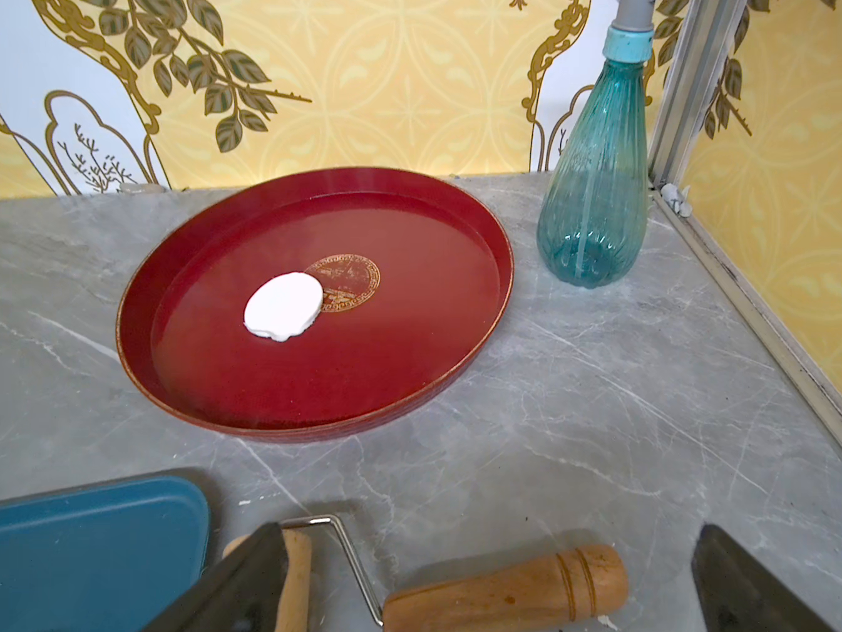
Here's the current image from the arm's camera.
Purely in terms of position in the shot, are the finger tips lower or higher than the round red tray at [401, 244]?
lower
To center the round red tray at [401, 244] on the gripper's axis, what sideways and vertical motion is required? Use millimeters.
left by 81; down by 45
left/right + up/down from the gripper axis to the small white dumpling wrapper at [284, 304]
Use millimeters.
left by 162; down by 64
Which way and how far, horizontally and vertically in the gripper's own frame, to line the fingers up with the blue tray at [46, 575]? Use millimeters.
left by 223; down by 123
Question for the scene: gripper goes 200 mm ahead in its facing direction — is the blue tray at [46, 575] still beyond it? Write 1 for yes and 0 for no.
0
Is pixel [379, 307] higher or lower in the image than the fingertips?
higher
